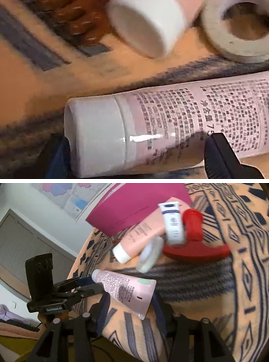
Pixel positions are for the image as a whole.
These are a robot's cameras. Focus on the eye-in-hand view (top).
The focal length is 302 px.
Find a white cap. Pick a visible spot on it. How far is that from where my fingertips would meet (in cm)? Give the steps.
Where the fingertips would meet: at (137, 139), depth ≈ 13.1 cm
White cap: at (100, 136), depth ≈ 10.8 cm
Forward = object depth - fingertip depth = 10.8 - 13.1 = -2.3 cm
Right of the fingertips ≈ -1.4 cm
Down from the fingertips ≈ -0.7 cm
Total distance = √(forward² + right² + down²) = √((-2.3)² + (-1.4)² + (-0.7)²) = 2.8 cm
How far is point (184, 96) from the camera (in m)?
0.13
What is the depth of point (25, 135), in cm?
12.8
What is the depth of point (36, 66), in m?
0.15
